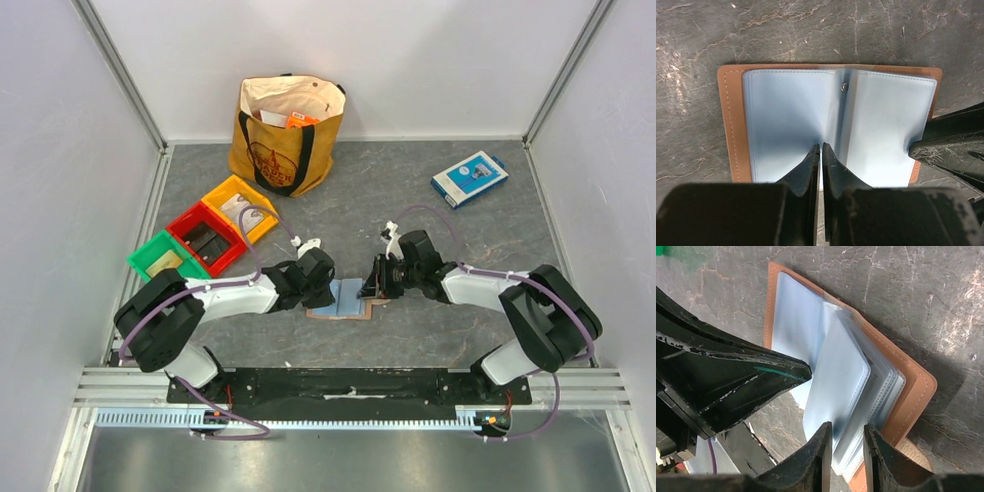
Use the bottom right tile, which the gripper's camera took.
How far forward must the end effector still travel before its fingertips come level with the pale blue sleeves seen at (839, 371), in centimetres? ~2.6 centimetres.
